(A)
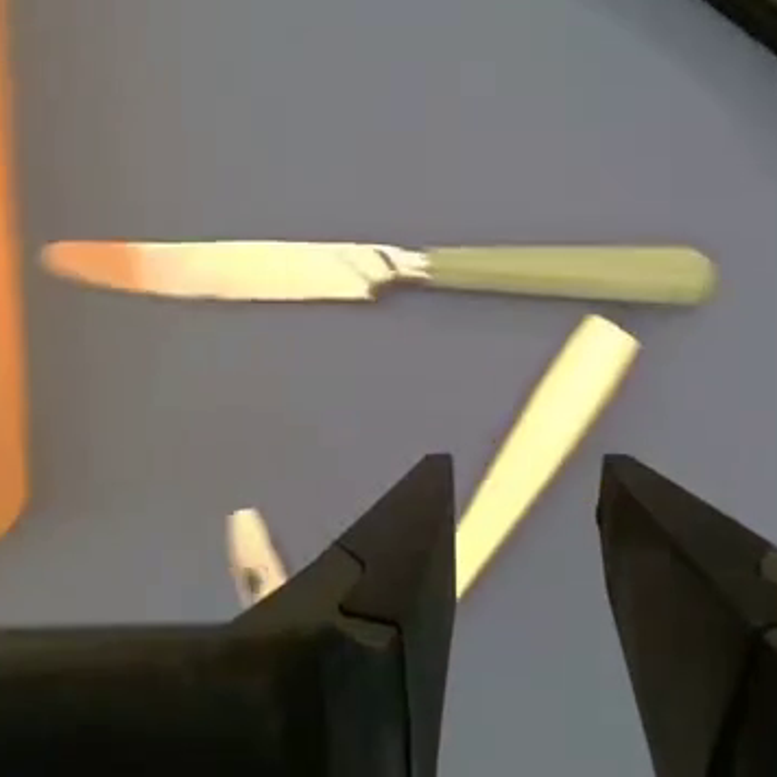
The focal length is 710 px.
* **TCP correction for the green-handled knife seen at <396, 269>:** Left by 3.1cm, then up by 0.7cm.
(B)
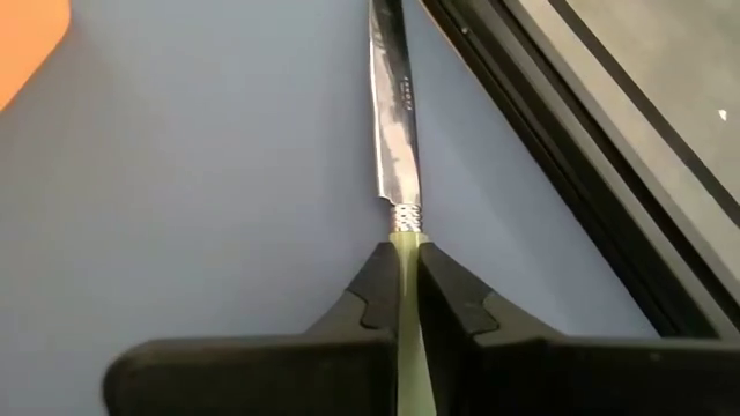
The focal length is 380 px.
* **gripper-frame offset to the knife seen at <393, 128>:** Left by 0.2cm, then up by 3.7cm, then forward by 2.2cm.
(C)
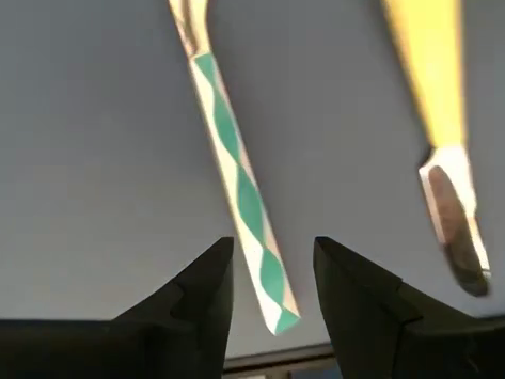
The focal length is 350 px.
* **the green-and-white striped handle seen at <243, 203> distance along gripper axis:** 2.3cm.
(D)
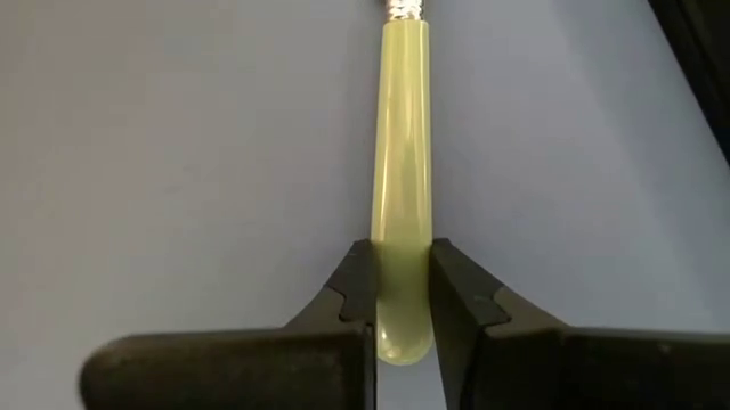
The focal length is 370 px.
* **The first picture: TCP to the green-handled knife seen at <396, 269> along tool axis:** 13.7cm.
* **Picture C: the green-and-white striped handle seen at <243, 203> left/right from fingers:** Left by 0.9cm.
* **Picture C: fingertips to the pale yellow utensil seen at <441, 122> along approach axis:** 2.6cm.
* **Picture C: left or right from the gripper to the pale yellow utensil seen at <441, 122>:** Right.
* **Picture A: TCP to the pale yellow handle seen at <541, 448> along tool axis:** 10.9cm.
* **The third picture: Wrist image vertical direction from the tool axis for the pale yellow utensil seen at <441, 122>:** Up.
